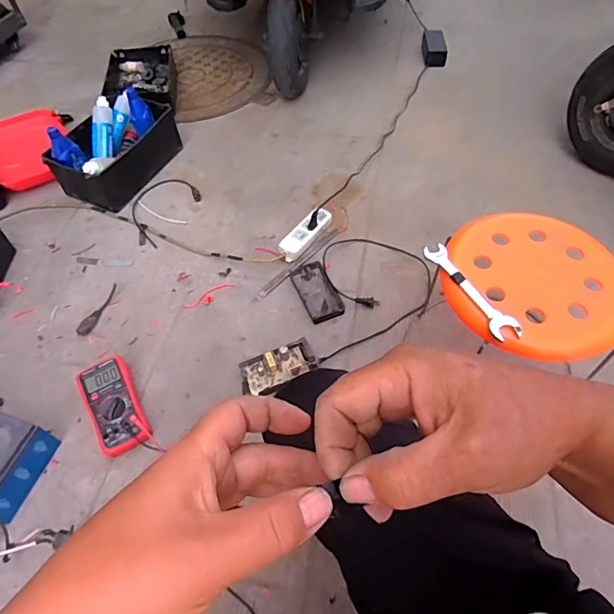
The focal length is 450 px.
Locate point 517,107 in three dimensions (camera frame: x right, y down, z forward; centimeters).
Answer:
(65.5, -62.1, 136.4)

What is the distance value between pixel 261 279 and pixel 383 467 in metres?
0.894

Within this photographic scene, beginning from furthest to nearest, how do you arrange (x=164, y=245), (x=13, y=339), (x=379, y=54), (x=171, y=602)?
(x=379, y=54) > (x=164, y=245) > (x=13, y=339) > (x=171, y=602)

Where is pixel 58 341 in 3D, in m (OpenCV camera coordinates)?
(-0.540, 0.074, 0.993)

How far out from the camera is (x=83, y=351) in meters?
0.980

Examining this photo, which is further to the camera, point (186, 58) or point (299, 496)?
point (186, 58)

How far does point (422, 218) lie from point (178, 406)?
74.4cm

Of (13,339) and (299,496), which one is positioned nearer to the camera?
(299,496)

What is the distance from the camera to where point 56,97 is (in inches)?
66.22

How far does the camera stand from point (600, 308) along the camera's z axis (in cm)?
64.8

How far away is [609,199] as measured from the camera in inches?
42.84

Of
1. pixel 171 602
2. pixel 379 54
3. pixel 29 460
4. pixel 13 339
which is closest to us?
pixel 171 602

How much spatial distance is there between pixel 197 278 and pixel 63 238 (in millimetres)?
390

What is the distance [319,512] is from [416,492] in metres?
0.042

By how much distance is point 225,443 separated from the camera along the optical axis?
219 millimetres

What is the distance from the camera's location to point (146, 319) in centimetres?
102.3

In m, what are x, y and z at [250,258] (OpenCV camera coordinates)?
(-0.138, -0.118, 1.094)

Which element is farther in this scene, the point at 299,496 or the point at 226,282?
the point at 226,282

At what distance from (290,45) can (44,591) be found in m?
1.393

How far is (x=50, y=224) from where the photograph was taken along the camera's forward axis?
1.189m

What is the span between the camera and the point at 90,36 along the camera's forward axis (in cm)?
181.5

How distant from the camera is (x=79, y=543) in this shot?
0.177 m

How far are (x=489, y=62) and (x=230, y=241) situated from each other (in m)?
1.107
